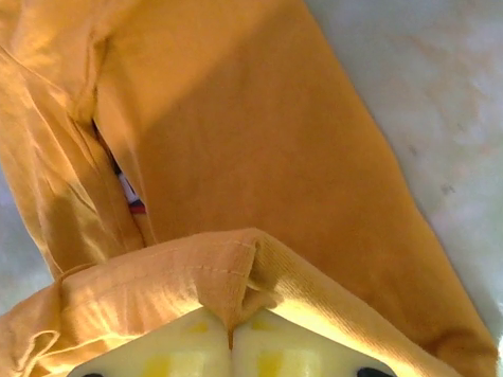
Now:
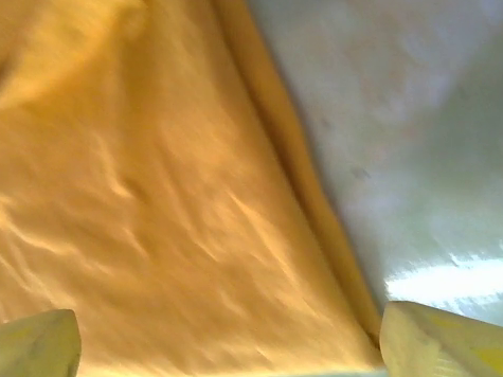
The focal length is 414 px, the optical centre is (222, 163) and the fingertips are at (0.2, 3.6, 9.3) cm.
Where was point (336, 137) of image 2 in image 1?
[423, 161]
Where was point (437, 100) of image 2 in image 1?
out of view
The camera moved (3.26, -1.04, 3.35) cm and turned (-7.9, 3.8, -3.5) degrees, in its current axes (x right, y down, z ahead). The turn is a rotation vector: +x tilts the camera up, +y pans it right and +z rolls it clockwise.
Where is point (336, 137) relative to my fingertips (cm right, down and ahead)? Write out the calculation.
In image 1: (423, 161)
Lens distortion: small
With the camera's turn undone = (423, 161) rotated by (7.9, -3.8, 3.5) degrees = (393, 116)
Disparity in x = 393 - 336 = 57 px
Pixels from centre = 393 - 222 = 171 px
Depth = (focal length * move right - pixels from centre * move ahead) / disparity = (414 * 3.26 - 171 * 3.35) / 57 = (1349.64 - 572.85) / 57 = 776.79 / 57 = 13.6 cm
Right of the camera = (x - centre x) * depth / focal length = (336 - 222) * 13.6 / 414 = 3.7 cm
Down from the camera = (y - centre y) * depth / focal length = (137 - 163) * 13.6 / 414 = -0.9 cm
Offset = (right, down, depth) - fingertips = (3.7, -0.9, 13.6) - (0.2, 3.6, 9.3) = (3.5, -4.5, 4.3) cm
If I closed now, would that point be between the fingertips? no
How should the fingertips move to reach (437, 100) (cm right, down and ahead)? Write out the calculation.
In image 1: out of view, so can't triangulate
Estimated depth: about 11.4 cm
Right of the camera = (x - centre x) * depth / focal length = (437 - 222) * 11.4 / 414 = 5.9 cm
Down from the camera = (y - centre y) * depth / focal length = (100 - 163) * 11.4 / 414 = -1.7 cm
Offset = (right, down, depth) - fingertips = (5.9, -1.7, 11.4) - (0.2, 3.6, 9.3) = (5.7, -5.3, 2.1) cm
If I closed now, would that point be between the fingertips? no
